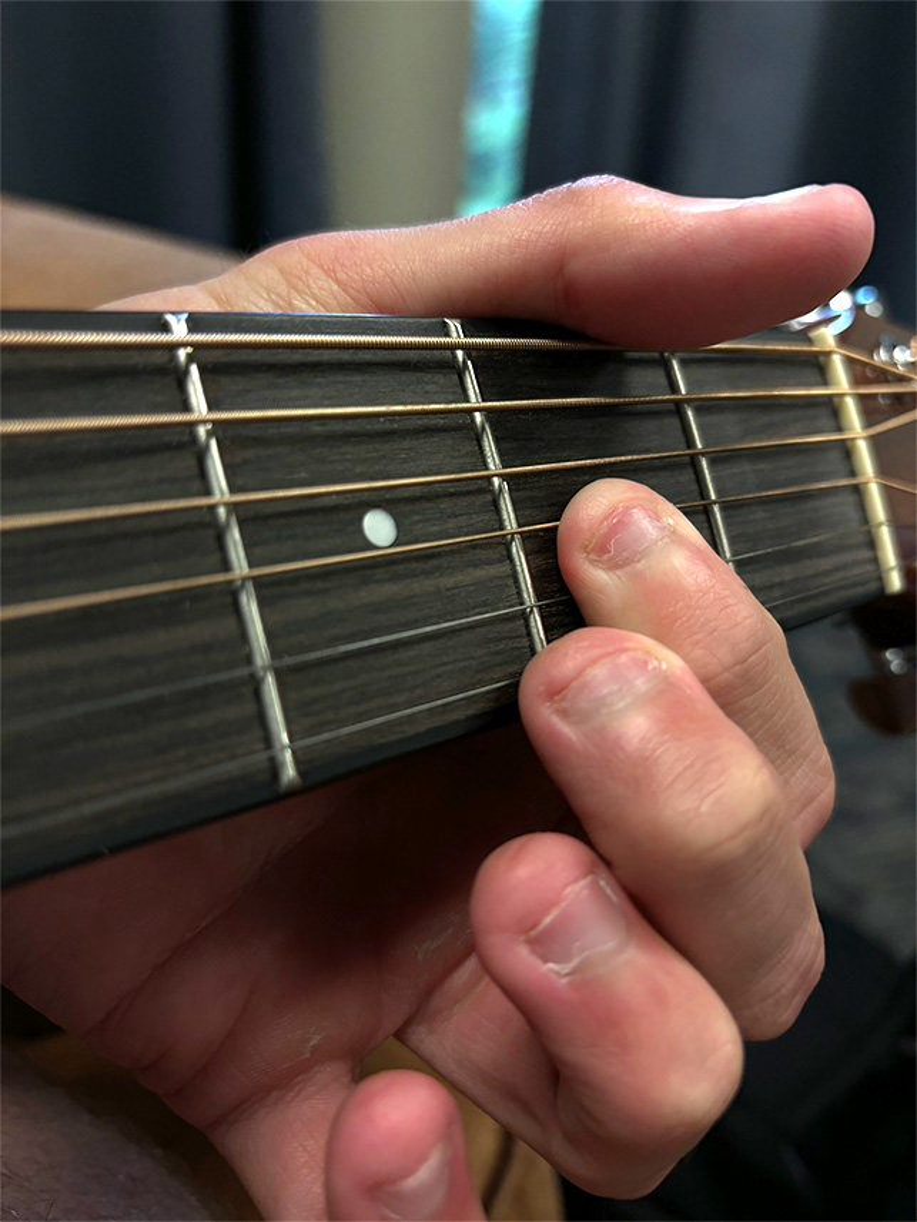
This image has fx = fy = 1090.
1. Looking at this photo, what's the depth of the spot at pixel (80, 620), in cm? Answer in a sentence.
The estimated depth of the spot at pixel (80, 620) from the camera is 10.4 centimeters.
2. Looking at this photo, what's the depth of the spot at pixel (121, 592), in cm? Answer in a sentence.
The estimated depth of the spot at pixel (121, 592) from the camera is 10.6 centimeters.
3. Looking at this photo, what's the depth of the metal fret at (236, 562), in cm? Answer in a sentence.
The estimated depth of the metal fret at (236, 562) from the camera is 11.3 centimeters.
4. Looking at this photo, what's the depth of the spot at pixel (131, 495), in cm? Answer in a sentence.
The estimated depth of the spot at pixel (131, 495) from the camera is 10.9 centimeters.
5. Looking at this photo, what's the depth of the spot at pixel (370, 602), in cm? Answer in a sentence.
The estimated depth of the spot at pixel (370, 602) from the camera is 12.1 centimeters.
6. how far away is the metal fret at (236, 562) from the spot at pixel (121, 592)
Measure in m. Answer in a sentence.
Between the spot at pixel (121, 592) and the metal fret at (236, 562), the distance is 0.012 meters.
